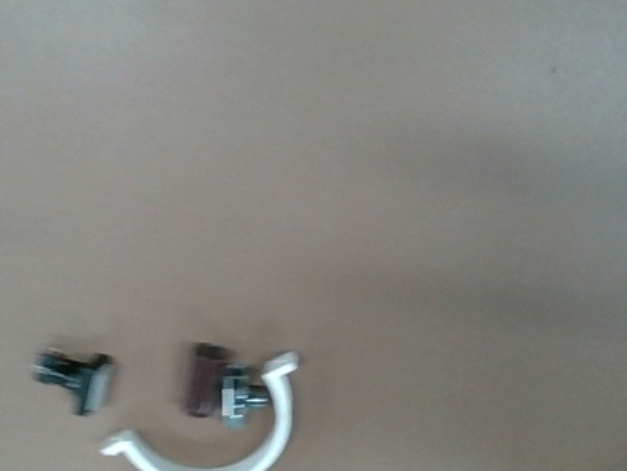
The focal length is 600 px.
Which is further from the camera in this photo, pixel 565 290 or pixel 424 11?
pixel 565 290

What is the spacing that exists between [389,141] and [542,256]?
0.162m

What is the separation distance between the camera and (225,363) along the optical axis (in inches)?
20.67

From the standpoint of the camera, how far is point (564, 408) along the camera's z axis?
1.830ft

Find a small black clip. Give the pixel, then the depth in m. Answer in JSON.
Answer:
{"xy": [81, 377], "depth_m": 0.502}

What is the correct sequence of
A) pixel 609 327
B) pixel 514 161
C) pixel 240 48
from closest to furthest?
pixel 240 48 < pixel 514 161 < pixel 609 327

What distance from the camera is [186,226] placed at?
0.496 metres

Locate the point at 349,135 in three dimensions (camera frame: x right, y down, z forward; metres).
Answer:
(0.026, -0.077, 0.486)

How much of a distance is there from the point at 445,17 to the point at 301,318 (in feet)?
0.854

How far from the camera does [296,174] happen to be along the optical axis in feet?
1.610

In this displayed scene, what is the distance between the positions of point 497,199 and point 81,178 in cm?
33.9

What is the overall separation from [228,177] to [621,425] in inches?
16.59

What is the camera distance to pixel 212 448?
552 millimetres

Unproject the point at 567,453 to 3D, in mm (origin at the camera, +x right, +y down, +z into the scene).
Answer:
(236, 204, 571)

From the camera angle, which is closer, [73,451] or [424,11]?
[424,11]

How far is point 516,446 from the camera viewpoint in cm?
56.7

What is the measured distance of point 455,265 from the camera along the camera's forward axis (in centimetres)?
51.8

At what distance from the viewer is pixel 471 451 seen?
565 millimetres
